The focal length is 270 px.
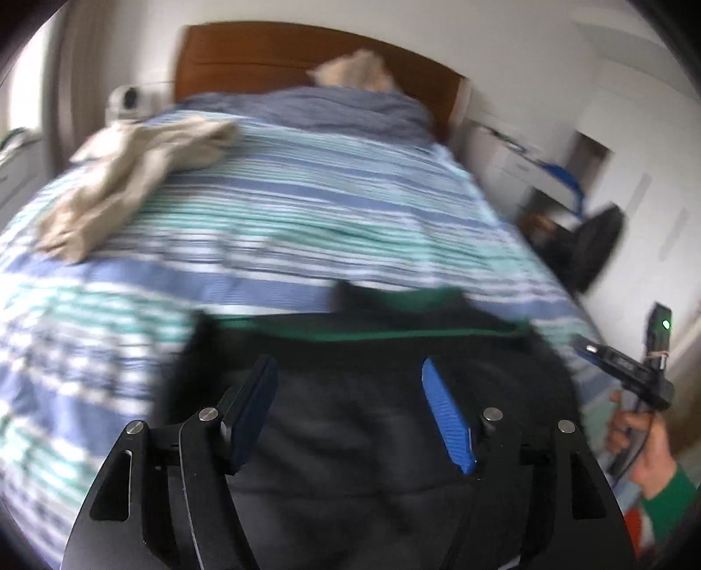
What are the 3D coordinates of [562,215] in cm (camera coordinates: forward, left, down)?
(174.7, -188.8, -65.6)

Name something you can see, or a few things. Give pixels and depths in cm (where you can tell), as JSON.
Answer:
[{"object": "headboard", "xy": [306, 52]}, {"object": "black garment", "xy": [359, 421], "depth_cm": 19.8}]

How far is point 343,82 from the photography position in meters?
1.136

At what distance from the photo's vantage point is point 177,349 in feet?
0.735

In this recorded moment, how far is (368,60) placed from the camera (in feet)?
3.572

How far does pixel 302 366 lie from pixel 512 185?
1.928 metres

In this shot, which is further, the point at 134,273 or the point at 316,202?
the point at 316,202

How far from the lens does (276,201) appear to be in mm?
483

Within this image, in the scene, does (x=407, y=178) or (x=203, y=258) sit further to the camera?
(x=407, y=178)

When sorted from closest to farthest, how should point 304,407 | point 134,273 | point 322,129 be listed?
point 304,407 < point 134,273 < point 322,129

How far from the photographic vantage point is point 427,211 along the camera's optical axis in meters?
0.648

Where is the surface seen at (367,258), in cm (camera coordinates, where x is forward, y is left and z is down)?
(43.1, -3.1, -5.1)

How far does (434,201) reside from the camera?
0.725m

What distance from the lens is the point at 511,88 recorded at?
1.344 m

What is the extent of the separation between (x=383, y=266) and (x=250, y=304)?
219 mm

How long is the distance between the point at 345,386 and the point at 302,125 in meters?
1.158

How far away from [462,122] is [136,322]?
2.161 meters

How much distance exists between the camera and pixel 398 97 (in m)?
1.188
